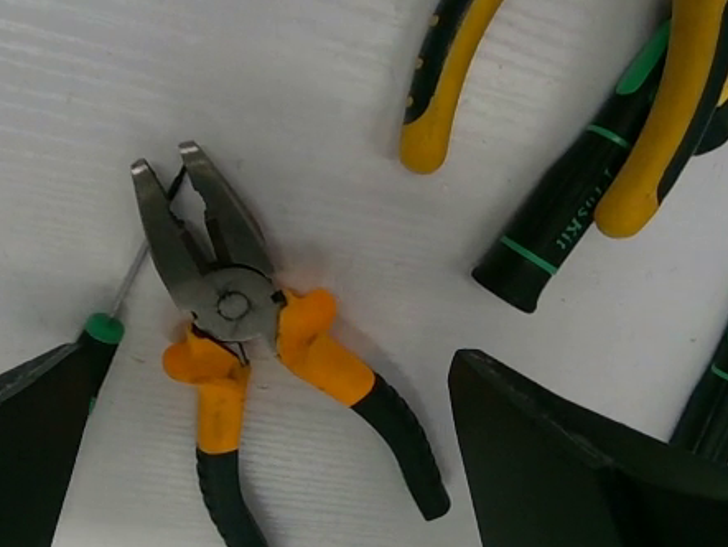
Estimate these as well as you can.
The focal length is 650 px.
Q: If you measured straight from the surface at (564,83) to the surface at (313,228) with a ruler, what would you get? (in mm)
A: 72
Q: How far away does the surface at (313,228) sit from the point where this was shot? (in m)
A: 0.165
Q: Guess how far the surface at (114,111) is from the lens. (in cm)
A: 14.2
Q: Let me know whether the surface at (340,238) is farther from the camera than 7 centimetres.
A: yes
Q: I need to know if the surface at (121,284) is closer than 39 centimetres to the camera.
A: yes
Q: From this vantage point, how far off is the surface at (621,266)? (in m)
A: 0.195
